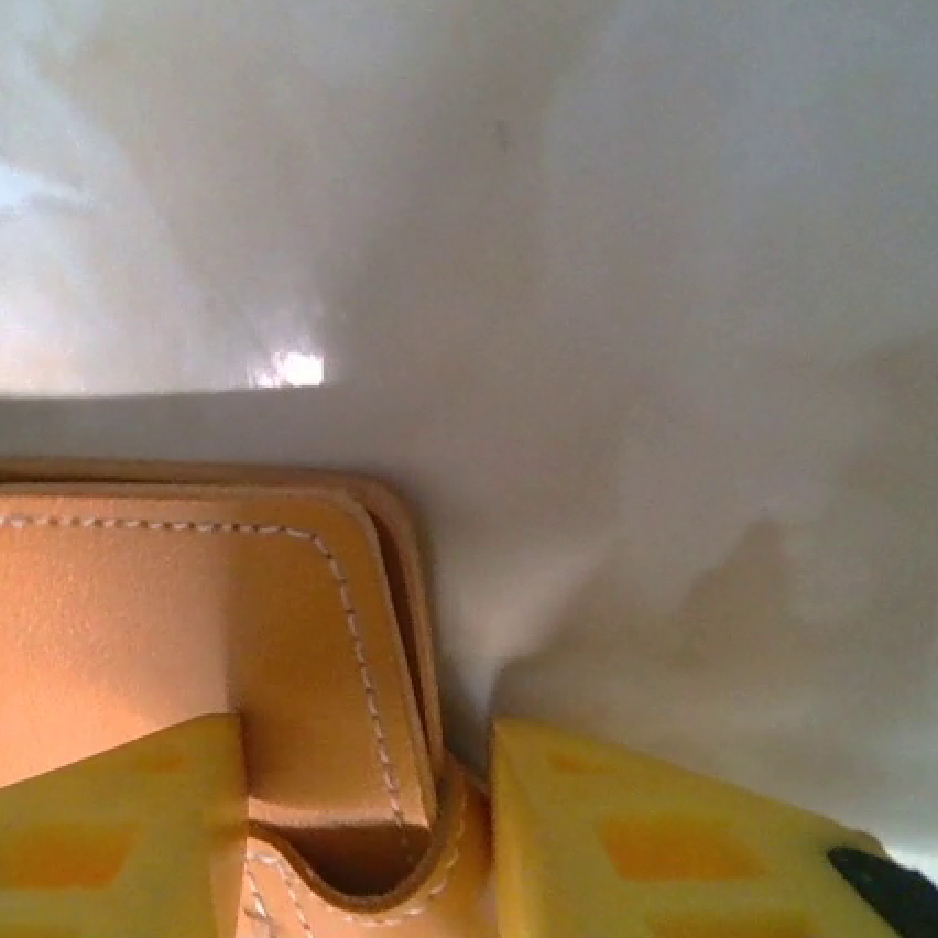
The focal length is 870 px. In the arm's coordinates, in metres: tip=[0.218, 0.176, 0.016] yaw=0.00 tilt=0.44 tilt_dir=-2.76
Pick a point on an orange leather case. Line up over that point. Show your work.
Orange leather case: at (122, 644)
Where the gripper would land: (369, 759)
Error right in the picture ≈ -0.028 m
Error up in the picture ≈ 0.010 m
Picture right, in the arm's axes = (cos(yaw), sin(yaw)) = (cos(0.00), sin(0.00)) = (1.000, 0.000)
Picture up, in the arm's axes = (-sin(yaw), cos(yaw)) = (0.000, 1.000)
Move = error right · picture right + error up · picture up = -0.028 · (1.000, 0.000) + 0.010 · (0.000, 1.000) = (-0.028, 0.010) m
Target = tip + move = (0.218, 0.176) + (-0.028, 0.010) = (0.190, 0.186) m
Length of the move = √((-0.028)² + 0.010²) = 0.030 m
Lined up to begin with (within 0.02 m)? 0.030 ≥ 0.02, so no
